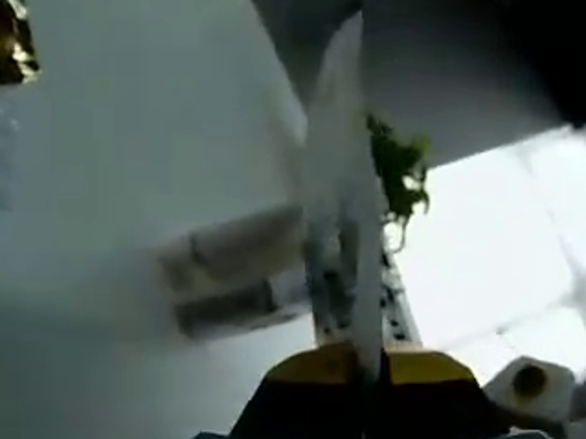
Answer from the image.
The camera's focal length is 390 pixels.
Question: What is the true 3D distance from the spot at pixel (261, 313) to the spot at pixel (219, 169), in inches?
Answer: 10.0 inches

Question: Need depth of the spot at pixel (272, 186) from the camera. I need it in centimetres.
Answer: 73.3 centimetres

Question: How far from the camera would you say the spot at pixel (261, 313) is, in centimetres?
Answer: 28.8 centimetres

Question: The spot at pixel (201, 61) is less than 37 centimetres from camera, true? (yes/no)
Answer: no

